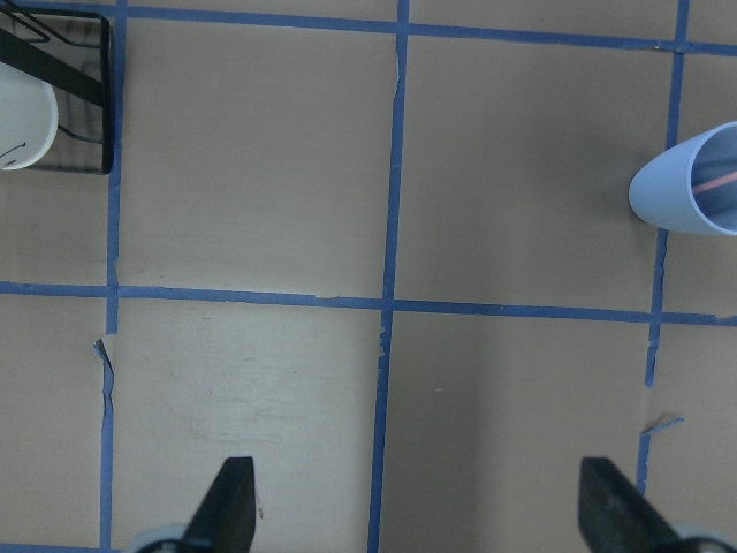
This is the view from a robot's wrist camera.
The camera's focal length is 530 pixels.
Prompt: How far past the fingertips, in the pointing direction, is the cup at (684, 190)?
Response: 23 cm

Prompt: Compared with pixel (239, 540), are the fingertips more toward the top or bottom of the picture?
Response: top

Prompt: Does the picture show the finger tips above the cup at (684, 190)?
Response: no

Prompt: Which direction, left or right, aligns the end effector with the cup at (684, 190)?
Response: right

